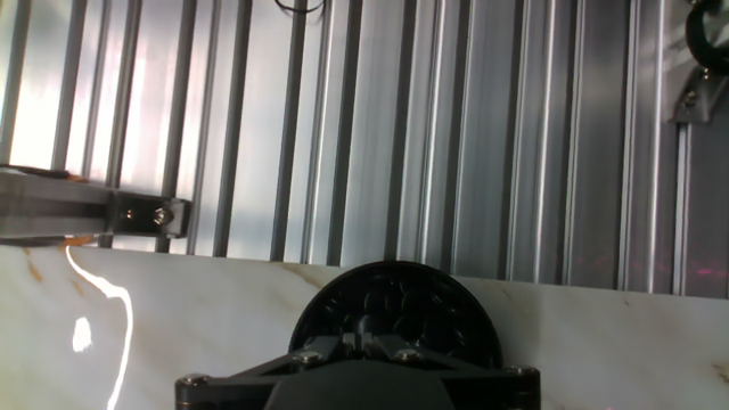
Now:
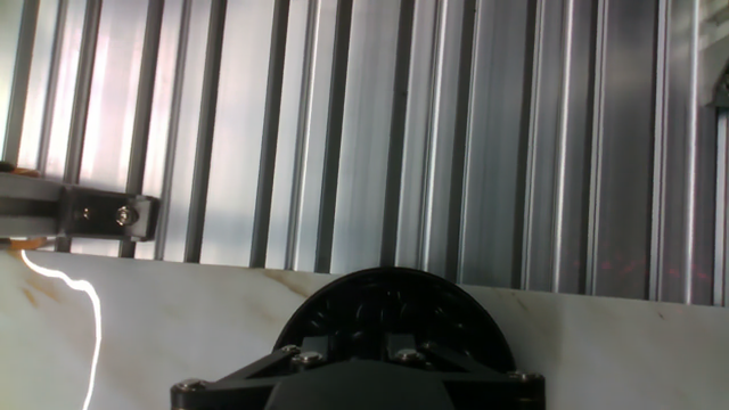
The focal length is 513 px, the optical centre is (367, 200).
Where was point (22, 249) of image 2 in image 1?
[68, 245]
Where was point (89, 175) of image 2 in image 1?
[129, 181]
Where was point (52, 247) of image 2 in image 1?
[96, 243]
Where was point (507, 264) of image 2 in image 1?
[494, 259]
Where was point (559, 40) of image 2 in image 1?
[541, 63]
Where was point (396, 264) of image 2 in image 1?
[398, 258]
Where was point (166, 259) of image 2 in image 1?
[197, 253]
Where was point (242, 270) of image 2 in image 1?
[262, 263]
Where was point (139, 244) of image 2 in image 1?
[173, 240]
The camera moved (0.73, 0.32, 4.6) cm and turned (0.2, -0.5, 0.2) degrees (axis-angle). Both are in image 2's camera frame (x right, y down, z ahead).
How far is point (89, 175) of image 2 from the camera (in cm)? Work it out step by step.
Match in image 1: (129, 181)
Lens distortion: small
With the camera's turn undone = (129, 181) rotated by (-0.2, 0.5, -0.2) degrees = (134, 184)
Parallax in x = 134 - 89 = 45 px
Pixels from centre = 134 - 367 = -233 px
Depth = (focal length * move right - pixels from centre * move ahead) / parallax = (513 * 0.73 - (-233) * 4.6) / 45 = (374.49 - (-1071.8)) / 45 = 1446.29 / 45 = 32.1 cm
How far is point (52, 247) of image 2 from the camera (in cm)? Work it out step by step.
Match in image 1: (96, 243)
Lens distortion: small
With the camera's turn undone = (96, 243) rotated by (-0.2, 0.5, -0.2) degrees = (102, 246)
Parallax in x = 102 - 52 = 50 px
Pixels from centre = 102 - 367 = -265 px
Depth = (focal length * move right - pixels from centre * move ahead) / parallax = (513 * 0.73 - (-265) * 4.6) / 50 = (374.49 - (-1219)) / 50 = 1593.49 / 50 = 31.9 cm
